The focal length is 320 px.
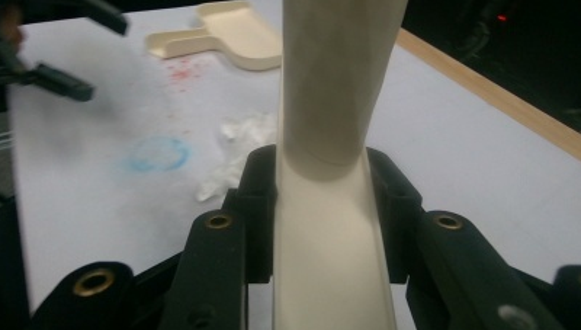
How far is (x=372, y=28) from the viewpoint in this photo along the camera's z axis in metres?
0.065

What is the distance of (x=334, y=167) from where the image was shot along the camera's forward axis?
9.4cm

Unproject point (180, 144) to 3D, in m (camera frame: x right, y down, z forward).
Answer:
(-0.102, -0.019, 0.294)

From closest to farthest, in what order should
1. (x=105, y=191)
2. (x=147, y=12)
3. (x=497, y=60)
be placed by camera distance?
(x=105, y=191) → (x=147, y=12) → (x=497, y=60)

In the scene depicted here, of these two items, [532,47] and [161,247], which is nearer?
[161,247]

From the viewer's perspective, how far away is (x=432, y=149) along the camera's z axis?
33.2 centimetres

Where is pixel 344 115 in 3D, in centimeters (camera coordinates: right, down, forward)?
(1.4, -1.3, 8.1)

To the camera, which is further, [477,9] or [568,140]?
[477,9]

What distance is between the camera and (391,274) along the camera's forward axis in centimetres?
8.4

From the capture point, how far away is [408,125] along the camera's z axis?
0.355 m

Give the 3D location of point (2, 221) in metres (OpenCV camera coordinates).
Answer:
(-0.265, 0.052, 0.289)

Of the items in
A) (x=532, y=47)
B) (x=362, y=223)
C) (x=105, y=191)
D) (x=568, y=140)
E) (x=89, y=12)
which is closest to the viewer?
(x=362, y=223)

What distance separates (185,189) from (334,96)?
0.211m

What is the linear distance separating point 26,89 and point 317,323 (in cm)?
39.0

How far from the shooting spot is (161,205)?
0.247m

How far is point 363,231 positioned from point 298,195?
0.066 ft

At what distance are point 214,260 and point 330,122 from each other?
4.5cm

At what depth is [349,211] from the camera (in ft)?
0.280

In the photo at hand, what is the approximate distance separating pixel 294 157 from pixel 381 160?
27mm

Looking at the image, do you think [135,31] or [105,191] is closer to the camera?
[105,191]

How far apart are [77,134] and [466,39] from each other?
204.7 centimetres

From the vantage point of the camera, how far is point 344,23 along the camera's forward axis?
2.50 inches

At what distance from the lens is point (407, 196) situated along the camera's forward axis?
8.0 cm
